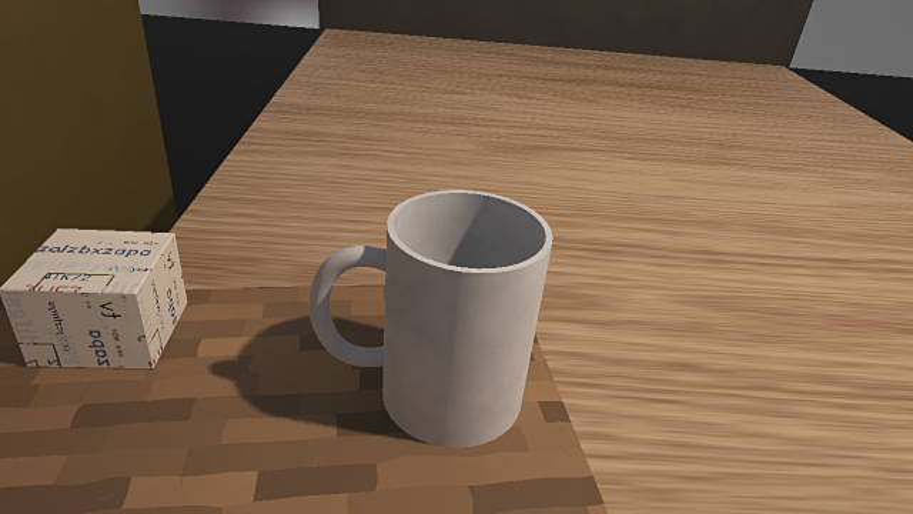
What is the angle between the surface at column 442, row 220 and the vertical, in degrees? 0
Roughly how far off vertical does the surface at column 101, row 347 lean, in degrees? 0
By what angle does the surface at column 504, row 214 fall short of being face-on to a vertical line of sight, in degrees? 90
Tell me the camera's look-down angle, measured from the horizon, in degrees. 32
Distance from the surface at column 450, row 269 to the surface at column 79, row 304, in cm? 20
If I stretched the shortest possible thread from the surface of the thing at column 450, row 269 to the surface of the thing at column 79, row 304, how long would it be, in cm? 9
